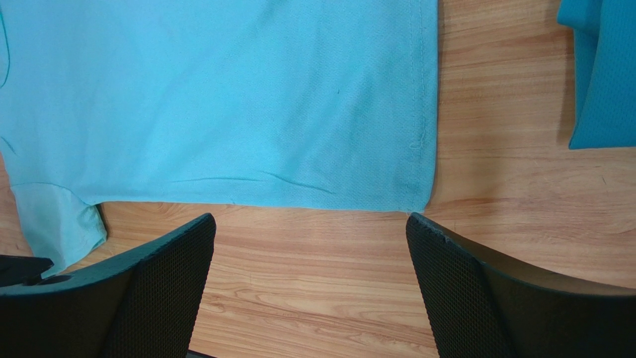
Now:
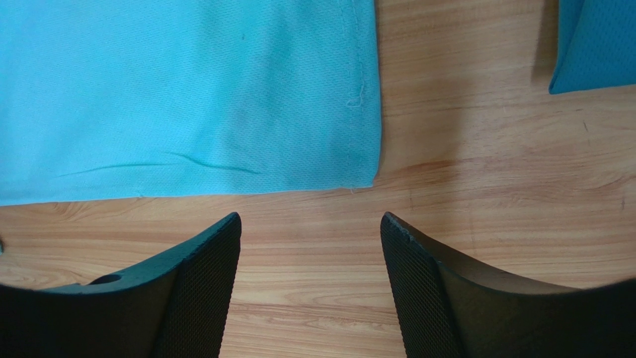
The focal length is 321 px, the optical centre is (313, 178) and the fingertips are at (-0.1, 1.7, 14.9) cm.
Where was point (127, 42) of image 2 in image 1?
[251, 88]
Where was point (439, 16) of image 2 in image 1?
[485, 90]
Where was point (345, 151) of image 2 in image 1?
[404, 182]
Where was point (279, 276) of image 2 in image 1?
[332, 287]
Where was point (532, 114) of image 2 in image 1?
[559, 166]
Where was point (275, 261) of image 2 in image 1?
[331, 273]
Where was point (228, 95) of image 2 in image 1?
[319, 131]
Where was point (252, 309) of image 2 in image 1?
[303, 317]
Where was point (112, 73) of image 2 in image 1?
[234, 109]
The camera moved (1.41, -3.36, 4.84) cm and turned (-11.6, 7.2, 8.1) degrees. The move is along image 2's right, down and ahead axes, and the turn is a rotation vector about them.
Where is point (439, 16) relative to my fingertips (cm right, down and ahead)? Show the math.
Same point in image 1: (485, 90)
Lens distortion: small
With the camera's turn undone = (485, 90) rotated by (11.6, -7.2, -8.1) degrees = (429, 0)
Disparity in y = 0 - 16 = -16 px
Pixels from centre = 0 - 178 = -178 px
Depth = (focal length × move down - pixels from centre × move ahead) / disparity = (321 × (-3.36) - (-178) × 4.84) / (-16) = (-1078.56 - (-861.52)) / (-16) = -217.04 / (-16) = 13.6 cm
Right of the camera = (x - centre x) × depth / focal length = (439 - 313) × 13.6 / 321 = 5.3 cm
Down from the camera = (y - centre y) × depth / focal length = (16 - 178) × 13.6 / 321 = -6.9 cm
Offset = (right, down, depth) - fingertips = (5.3, -6.9, 13.6) - (-0.1, 1.7, 14.9) = (5.4, -8.6, -1.3) cm
Would closing now pinch that exact spot? no
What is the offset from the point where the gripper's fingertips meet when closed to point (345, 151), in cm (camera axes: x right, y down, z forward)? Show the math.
Same point in image 1: (404, 182)
Lens distortion: small
With the camera's turn undone = (404, 182) rotated by (11.6, -7.2, -8.1) degrees = (358, 107)
Disparity in y = 107 - 151 = -44 px
Pixels from centre = 107 - 178 = -71 px
Depth = (focal length × move down - pixels from centre × move ahead) / disparity = (321 × (-3.36) - (-71) × 4.84) / (-44) = (-1078.56 - (-343.64)) / (-44) = -734.92 / (-44) = 16.7 cm
Right of the camera = (x - centre x) × depth / focal length = (345 - 313) × 16.7 / 321 = 1.7 cm
Down from the camera = (y - centre y) × depth / focal length = (151 - 178) × 16.7 / 321 = -1.4 cm
Offset = (right, down, depth) - fingertips = (1.7, -1.4, 16.7) - (-0.1, 1.7, 14.9) = (1.8, -3.1, 1.8) cm
Would closing now pinch that exact spot? no
